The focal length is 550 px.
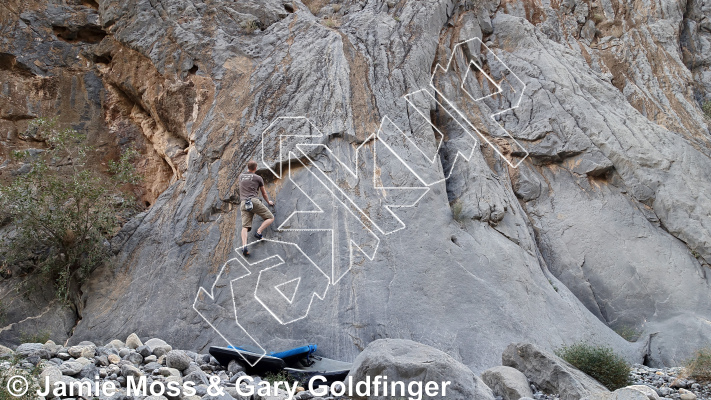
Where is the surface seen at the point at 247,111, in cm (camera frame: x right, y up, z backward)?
(-212, 174, -1073)

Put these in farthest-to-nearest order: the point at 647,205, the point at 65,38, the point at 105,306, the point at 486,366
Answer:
the point at 65,38
the point at 647,205
the point at 105,306
the point at 486,366

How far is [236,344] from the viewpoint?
7969 mm

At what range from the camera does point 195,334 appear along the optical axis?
8.20 meters

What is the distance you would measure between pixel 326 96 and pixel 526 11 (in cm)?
790

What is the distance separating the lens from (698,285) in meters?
10.2

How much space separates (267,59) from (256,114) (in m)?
1.74

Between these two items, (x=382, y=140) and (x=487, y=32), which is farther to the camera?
(x=487, y=32)

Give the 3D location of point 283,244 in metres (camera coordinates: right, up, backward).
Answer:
(-1.18, -0.73, -8.95)

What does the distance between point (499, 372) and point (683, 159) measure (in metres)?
8.02

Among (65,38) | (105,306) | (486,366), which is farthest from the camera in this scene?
(65,38)

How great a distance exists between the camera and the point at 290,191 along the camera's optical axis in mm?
9453

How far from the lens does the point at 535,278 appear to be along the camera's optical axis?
9.30 m

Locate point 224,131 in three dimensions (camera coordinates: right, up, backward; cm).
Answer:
(-253, 132, -1055)

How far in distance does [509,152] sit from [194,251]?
691cm

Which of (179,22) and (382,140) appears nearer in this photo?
(382,140)

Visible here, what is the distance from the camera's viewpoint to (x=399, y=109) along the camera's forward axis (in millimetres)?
10703

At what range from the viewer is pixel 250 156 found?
10.0 metres

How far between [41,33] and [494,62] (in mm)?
11071

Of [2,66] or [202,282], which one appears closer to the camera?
[202,282]

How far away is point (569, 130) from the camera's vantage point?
39.1 feet

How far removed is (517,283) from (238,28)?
27.3ft

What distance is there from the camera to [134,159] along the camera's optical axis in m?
12.3
